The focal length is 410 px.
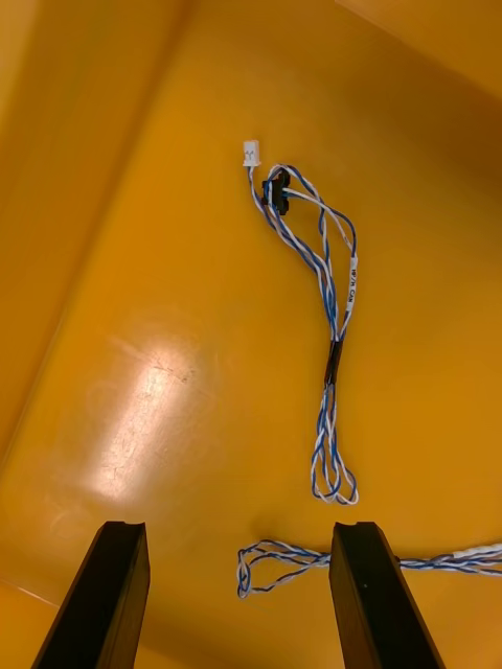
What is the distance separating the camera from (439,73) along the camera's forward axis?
142mm

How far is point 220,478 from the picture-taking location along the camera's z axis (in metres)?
0.190

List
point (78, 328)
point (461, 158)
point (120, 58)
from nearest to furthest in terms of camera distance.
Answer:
1. point (120, 58)
2. point (461, 158)
3. point (78, 328)

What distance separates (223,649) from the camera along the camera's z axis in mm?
218

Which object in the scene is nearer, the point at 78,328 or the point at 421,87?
the point at 421,87

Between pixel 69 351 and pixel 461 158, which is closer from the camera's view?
pixel 461 158

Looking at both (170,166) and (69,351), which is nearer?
(170,166)

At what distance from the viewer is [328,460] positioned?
0.182m

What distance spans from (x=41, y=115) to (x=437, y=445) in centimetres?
18.6

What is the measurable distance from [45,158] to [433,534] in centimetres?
21.4

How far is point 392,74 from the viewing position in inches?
5.66

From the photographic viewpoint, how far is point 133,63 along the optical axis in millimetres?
134

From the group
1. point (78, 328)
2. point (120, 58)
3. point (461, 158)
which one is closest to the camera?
point (120, 58)

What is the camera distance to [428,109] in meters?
0.145

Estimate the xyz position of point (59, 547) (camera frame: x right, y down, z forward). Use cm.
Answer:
(-9.4, 11.0, 21.1)

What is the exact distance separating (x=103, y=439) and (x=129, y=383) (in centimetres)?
3.2

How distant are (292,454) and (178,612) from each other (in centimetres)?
11.3

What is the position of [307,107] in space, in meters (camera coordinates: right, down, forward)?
(0.024, -0.082, 0.149)

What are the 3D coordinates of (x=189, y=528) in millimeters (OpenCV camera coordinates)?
(-25, 94, 199)

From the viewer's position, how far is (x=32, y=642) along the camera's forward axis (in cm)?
20.4

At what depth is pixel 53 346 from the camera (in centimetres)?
18.1

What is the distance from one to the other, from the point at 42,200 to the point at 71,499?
146mm

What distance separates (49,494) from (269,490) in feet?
0.357
